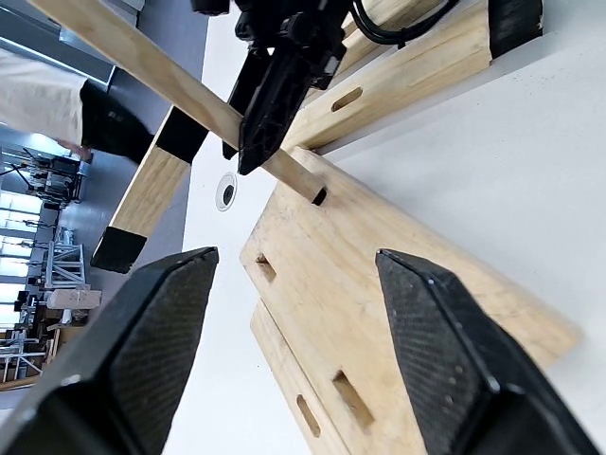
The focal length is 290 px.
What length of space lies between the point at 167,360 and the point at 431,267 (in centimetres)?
8.9

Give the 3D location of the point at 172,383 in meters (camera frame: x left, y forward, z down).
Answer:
(0.044, 0.099, 0.049)

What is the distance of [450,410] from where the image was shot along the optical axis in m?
0.092

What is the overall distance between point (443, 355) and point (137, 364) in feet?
0.306

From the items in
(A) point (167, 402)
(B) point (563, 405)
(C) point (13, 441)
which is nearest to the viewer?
(C) point (13, 441)

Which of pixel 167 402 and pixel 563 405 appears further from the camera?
pixel 167 402

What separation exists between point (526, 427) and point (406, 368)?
34 mm

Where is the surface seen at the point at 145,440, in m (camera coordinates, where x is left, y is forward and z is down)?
(0.049, 0.090, 0.062)

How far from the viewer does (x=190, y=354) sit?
0.334 ft

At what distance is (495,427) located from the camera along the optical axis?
0.083 m

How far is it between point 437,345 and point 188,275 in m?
0.082

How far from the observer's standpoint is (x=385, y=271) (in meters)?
0.103

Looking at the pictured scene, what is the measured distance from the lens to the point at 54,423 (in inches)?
2.49

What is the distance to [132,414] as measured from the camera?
0.083 meters

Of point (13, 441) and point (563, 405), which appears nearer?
point (13, 441)

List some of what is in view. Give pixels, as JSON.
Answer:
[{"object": "board", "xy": [379, 314]}]

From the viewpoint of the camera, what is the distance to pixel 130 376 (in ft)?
0.264

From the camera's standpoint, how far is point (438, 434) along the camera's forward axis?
0.097 m
